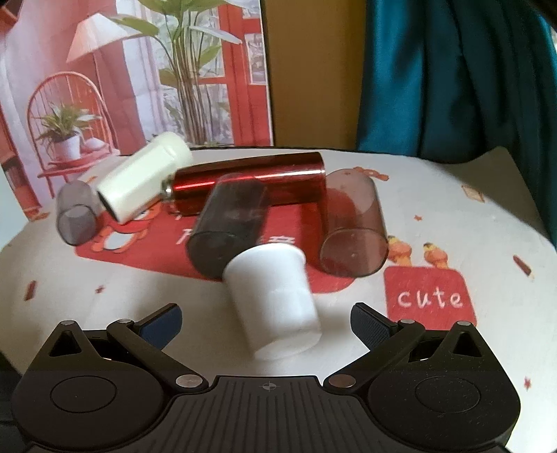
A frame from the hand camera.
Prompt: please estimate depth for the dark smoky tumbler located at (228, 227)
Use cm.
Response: 21.6 cm

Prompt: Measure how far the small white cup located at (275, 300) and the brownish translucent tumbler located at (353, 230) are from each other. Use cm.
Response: 8.6 cm

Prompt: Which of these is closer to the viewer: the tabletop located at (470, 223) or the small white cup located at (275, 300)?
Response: the small white cup

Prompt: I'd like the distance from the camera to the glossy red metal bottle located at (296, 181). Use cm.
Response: 29.6 cm

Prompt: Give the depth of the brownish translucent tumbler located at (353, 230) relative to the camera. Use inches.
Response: 7.8 in

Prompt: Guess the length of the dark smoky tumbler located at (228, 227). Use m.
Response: 0.113 m

